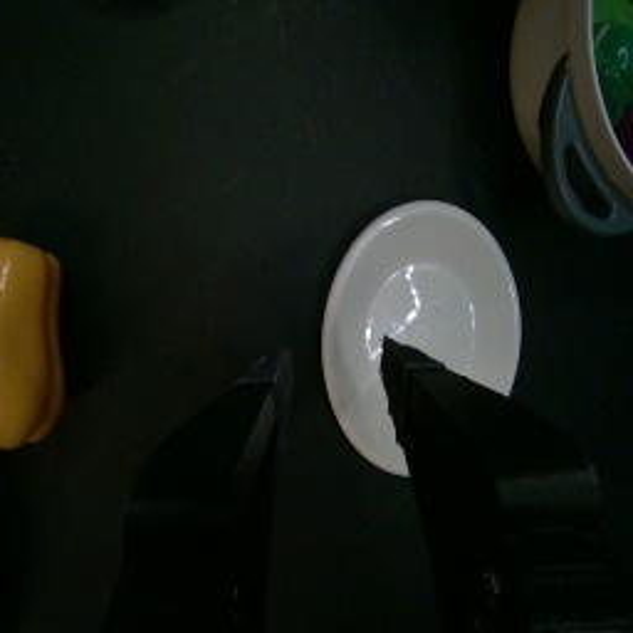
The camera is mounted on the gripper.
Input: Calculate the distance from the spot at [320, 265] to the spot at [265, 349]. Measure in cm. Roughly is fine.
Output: 4 cm
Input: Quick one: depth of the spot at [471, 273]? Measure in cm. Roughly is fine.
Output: 18 cm
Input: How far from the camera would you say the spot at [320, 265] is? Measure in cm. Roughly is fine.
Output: 18 cm
